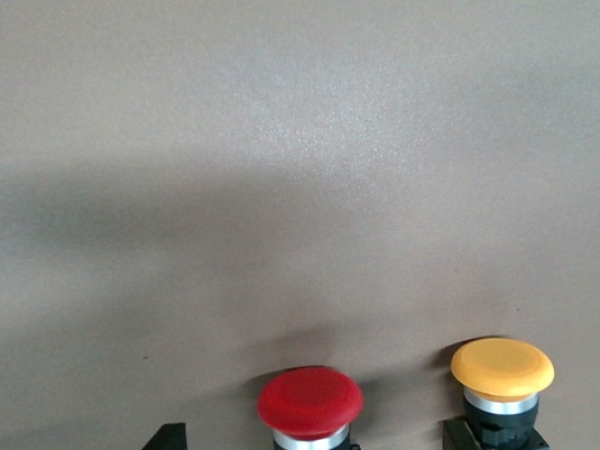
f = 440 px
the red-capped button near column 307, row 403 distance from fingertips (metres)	0.014
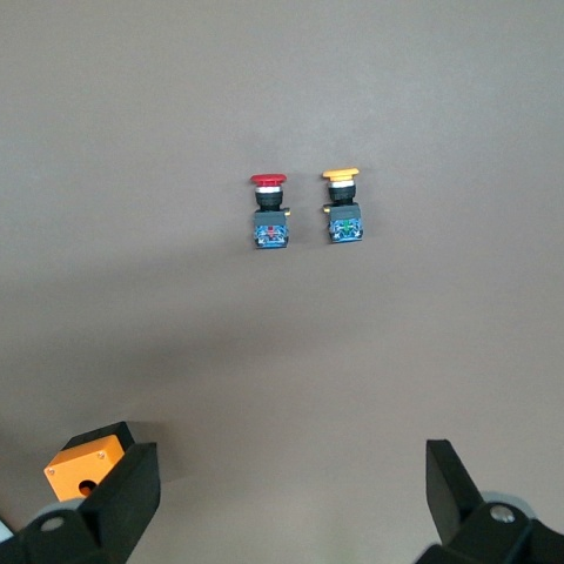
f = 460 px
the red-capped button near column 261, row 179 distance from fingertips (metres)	0.355
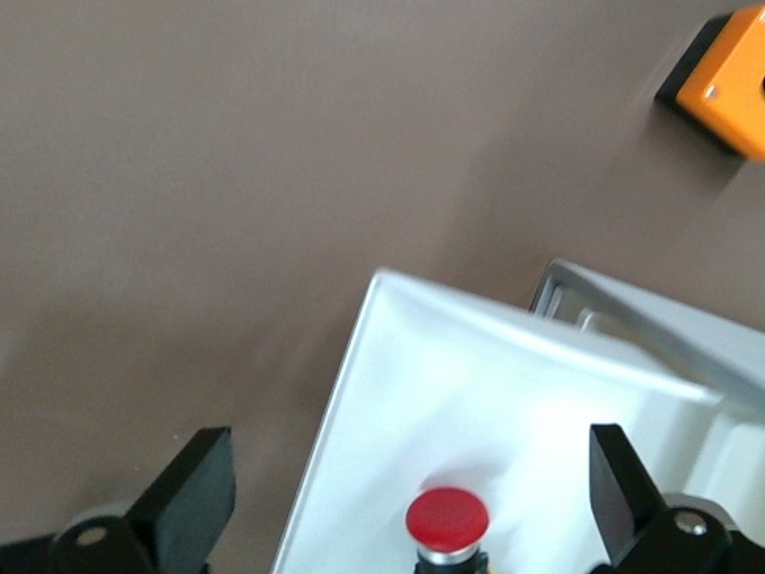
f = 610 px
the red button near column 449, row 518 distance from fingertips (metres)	0.129
